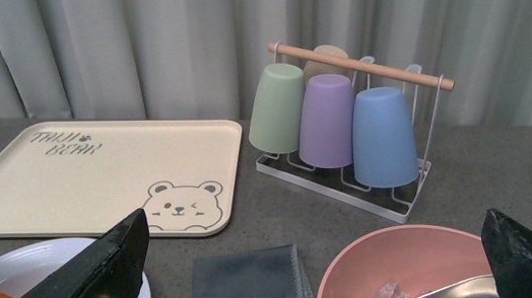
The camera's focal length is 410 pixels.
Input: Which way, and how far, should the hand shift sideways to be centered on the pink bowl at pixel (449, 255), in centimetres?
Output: 15.2 cm to the right, more or less.
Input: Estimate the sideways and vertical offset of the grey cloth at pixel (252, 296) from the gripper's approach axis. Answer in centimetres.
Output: Go 3.2 cm to the left and 28.7 cm down.
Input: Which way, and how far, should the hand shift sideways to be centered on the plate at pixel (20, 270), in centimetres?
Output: 27.9 cm to the left, more or less.
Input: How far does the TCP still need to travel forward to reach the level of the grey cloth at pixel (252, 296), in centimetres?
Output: Around 19.6 cm forward.
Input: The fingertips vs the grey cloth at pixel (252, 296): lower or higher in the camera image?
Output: In the camera image, the fingertips appear higher than the grey cloth at pixel (252, 296).
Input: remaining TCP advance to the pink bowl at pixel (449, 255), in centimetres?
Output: Estimated 18.7 cm.
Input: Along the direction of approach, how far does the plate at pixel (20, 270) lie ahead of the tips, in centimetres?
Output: 21.7 cm in the pointing direction.
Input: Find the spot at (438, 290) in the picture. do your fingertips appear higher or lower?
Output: The fingertips are higher in the picture.
